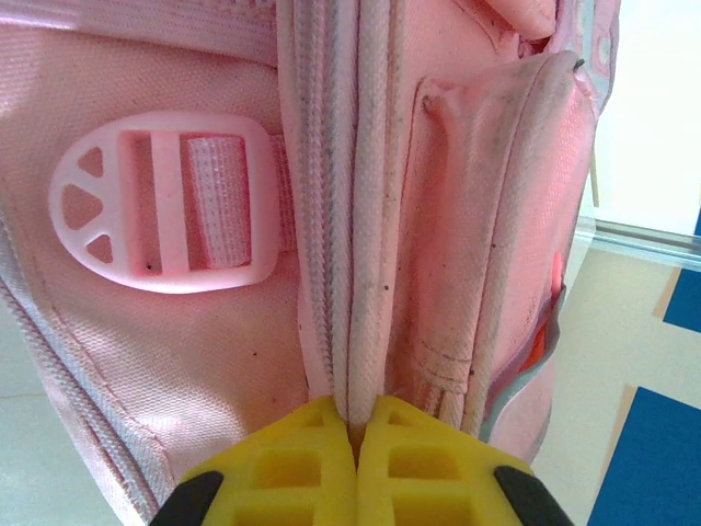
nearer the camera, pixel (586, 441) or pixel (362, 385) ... pixel (362, 385)
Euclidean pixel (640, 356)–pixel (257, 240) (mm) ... 749
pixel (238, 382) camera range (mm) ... 103
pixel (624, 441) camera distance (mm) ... 621
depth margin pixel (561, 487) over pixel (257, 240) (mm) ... 537
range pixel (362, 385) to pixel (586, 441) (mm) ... 703
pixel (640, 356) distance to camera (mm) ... 659
